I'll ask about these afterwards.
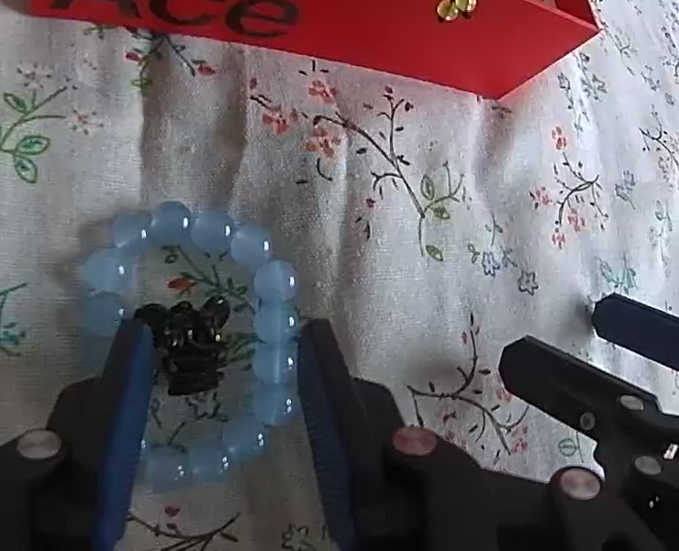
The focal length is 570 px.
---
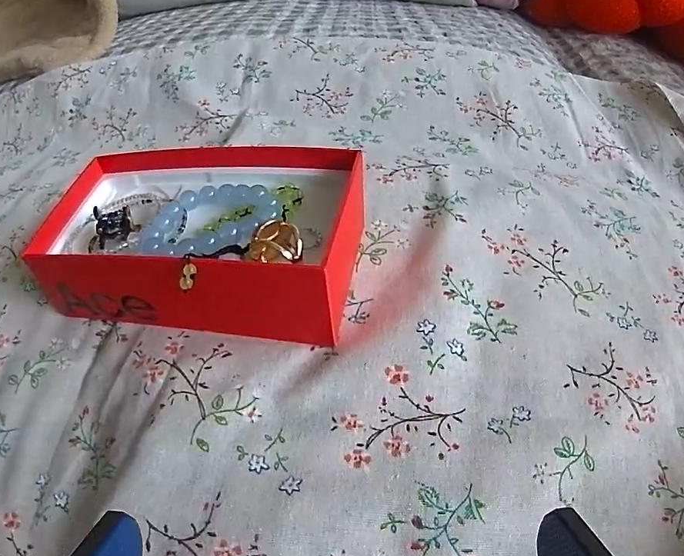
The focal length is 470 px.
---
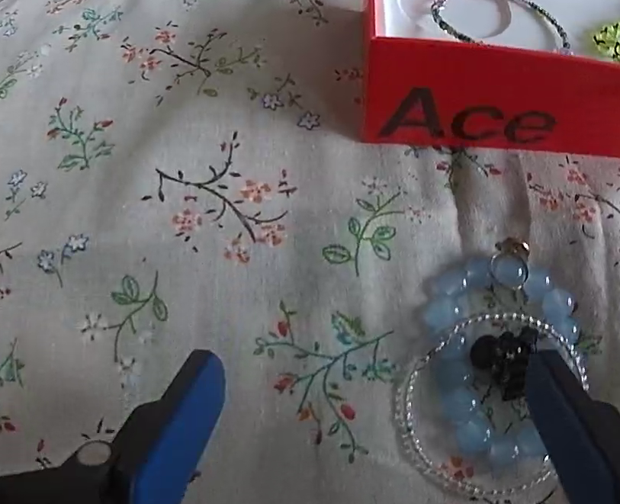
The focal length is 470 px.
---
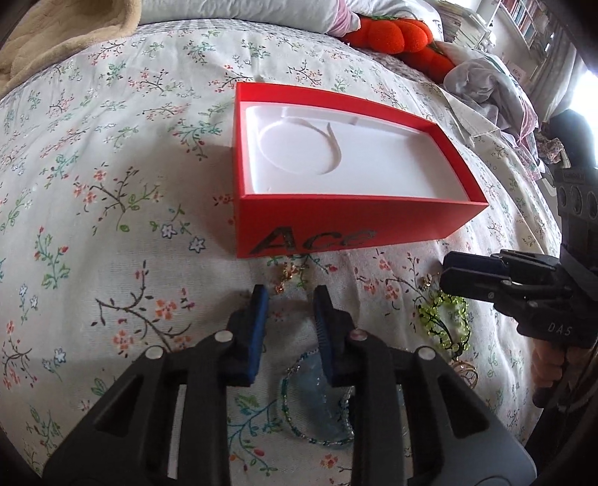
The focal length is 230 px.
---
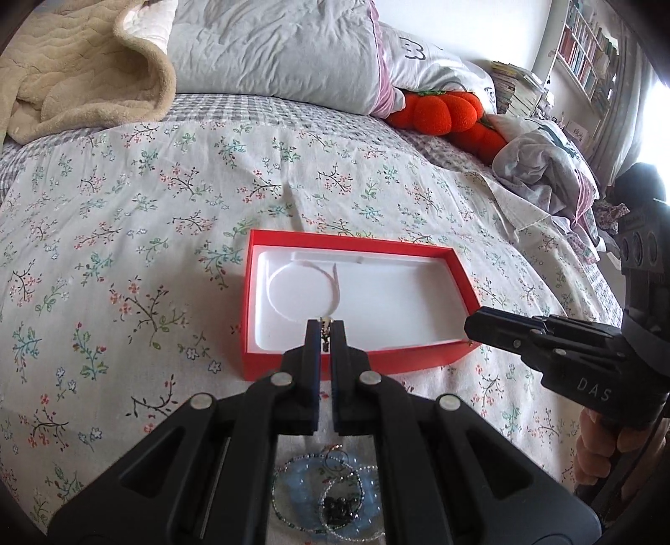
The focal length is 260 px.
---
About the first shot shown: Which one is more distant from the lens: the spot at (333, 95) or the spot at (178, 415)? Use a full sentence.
Comparing the spot at (178, 415) and the spot at (333, 95), the more distant object is the spot at (333, 95).
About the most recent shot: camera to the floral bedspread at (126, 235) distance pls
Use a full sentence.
The z-distance from the camera to the floral bedspread at (126, 235) is 8.1 inches.
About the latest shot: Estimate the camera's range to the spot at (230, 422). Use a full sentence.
The z-distance from the camera to the spot at (230, 422) is 2.5 inches.
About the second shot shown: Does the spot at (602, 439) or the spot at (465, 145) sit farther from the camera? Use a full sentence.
Of the spot at (602, 439) and the spot at (465, 145), the one with the larger depth is the spot at (465, 145).
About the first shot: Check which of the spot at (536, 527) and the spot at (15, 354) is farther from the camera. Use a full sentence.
Of the pair the spot at (536, 527) and the spot at (15, 354), the one farther out is the spot at (15, 354).
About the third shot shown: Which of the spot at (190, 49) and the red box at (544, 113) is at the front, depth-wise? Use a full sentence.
Depth-wise, of the spot at (190, 49) and the red box at (544, 113), the nearer is the red box at (544, 113).
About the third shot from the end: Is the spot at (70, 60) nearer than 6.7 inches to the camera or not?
Nope.
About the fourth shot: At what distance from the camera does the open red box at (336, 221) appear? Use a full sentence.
The open red box at (336, 221) has a depth from the camera of 4.1 inches.
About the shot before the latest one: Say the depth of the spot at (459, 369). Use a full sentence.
The camera is separated from the spot at (459, 369) by 4.4 inches.
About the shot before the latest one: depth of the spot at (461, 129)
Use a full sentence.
Relative to the camera, the spot at (461, 129) sits at a depth of 14.4 inches.
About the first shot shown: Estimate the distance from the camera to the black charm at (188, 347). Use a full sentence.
The estimated depth of the black charm at (188, 347) from the camera is 5.2 inches.
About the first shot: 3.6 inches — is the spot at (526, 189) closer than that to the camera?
Nope.
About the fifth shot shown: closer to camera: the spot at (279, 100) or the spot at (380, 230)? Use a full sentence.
Out of the spot at (279, 100) and the spot at (380, 230), closest to the camera is the spot at (380, 230).
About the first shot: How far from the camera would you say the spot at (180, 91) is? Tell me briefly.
The spot at (180, 91) is at a depth of 6.0 inches.
